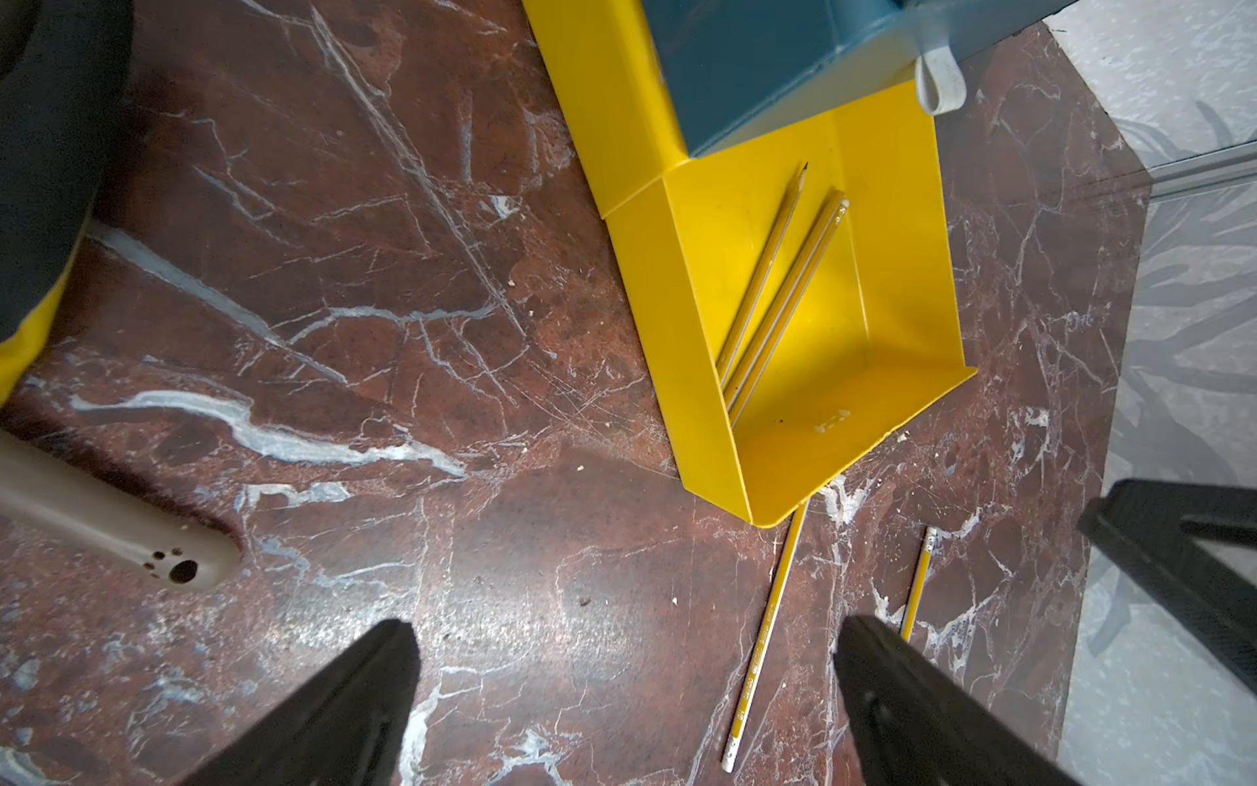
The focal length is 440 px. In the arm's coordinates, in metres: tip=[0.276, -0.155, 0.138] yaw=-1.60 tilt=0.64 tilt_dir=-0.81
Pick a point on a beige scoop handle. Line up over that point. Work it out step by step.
Beige scoop handle: pixel (120, 533)
Spot straight below the gripper: (499, 496)
Error right in the picture ≈ -0.123 m
Error up in the picture ≈ 0.006 m (measured parallel to the ground, though from here the point appears below the landing spot)
Picture right, in the arm's axes = (cos(yaw), sin(yaw)) = (cos(-1.60), sin(-1.60)) = (-0.029, -1.000)
Picture up, in the arm's axes = (-sin(yaw), cos(yaw)) = (1.000, -0.029)
Move = error right × picture right + error up × picture up = -0.123 × (-0.029, -1.000) + 0.006 × (1.000, -0.029) = (0.010, 0.123) m
Goal = tip + move = (0.276, -0.155) + (0.010, 0.123) = (0.286, -0.032) m
Length of the move = √(0.010² + 0.123²) = 0.123 m
Lined up already (within 0.02 m)? 0.123 ≥ 0.02, so no
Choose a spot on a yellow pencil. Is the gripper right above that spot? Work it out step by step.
Yellow pencil: pixel (774, 593)
Spot straight below the gripper: (499, 496)
Error right in the picture ≈ 0.178 m
Error up in the picture ≈ -0.083 m
Picture right, in the arm's axes = (cos(yaw), sin(yaw)) = (cos(-1.60), sin(-1.60)) = (-0.029, -1.000)
Picture up, in the arm's axes = (-sin(yaw), cos(yaw)) = (1.000, -0.029)
Move = error right × picture right + error up × picture up = 0.178 × (-0.029, -1.000) + (-0.083) × (1.000, -0.029) = (-0.088, -0.176) m
Goal = tip + move = (0.276, -0.155) + (-0.088, -0.176) = (0.188, -0.331) m
Length of the move = √((-0.088)² + (-0.176)²) = 0.197 m
Lined up (within 0.02 m)? 0.197 ≥ 0.02, so no
